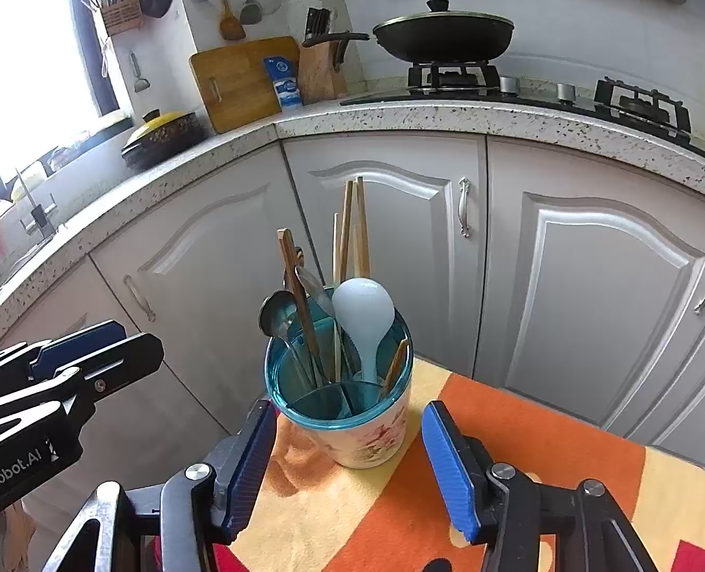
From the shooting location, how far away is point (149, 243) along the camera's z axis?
0.499 meters

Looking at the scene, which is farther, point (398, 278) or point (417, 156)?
point (398, 278)

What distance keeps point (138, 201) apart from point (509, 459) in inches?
24.84

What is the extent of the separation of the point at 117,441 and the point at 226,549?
1.502 feet

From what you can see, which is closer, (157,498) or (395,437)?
(157,498)

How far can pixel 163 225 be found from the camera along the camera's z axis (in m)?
0.514

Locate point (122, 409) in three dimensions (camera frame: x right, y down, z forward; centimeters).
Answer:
(-46.8, 23.4, 49.8)

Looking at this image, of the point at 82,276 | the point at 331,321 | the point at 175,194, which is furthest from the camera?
the point at 175,194

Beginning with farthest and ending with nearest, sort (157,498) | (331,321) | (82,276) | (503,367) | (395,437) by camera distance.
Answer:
(503,367) > (82,276) > (331,321) > (395,437) > (157,498)

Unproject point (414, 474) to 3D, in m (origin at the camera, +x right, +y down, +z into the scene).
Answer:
(0.061, 0.179, 0.270)

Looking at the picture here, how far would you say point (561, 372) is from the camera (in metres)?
0.559

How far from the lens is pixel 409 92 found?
23.08 inches

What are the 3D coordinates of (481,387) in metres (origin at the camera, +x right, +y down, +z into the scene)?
(0.148, 0.111, 0.333)

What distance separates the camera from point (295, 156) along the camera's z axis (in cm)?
67.7

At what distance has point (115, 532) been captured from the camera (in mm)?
43

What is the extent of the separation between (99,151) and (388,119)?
907mm

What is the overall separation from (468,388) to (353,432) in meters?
0.178

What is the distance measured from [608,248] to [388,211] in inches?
16.09

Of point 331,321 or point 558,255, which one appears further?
point 558,255

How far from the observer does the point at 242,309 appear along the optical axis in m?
0.719

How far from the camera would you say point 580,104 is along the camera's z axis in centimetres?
38.5

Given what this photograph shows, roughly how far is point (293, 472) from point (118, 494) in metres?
0.275

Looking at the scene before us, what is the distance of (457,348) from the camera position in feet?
2.404
